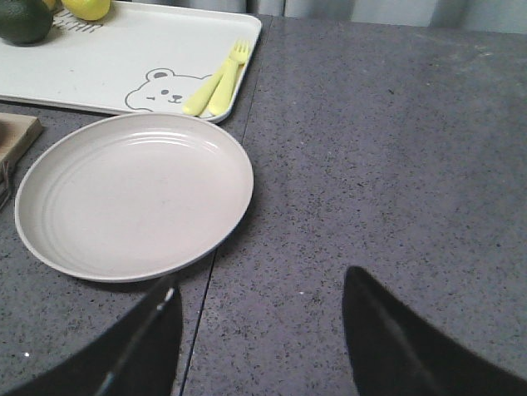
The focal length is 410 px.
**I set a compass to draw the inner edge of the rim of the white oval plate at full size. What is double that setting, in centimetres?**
~19.4cm.

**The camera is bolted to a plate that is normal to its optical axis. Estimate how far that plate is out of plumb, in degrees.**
~47 degrees.

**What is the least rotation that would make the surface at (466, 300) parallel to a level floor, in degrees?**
~0 degrees.

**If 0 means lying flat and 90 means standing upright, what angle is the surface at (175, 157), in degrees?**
~3 degrees.

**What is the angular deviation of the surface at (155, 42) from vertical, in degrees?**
~90 degrees.

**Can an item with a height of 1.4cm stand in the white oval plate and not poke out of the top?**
Yes.

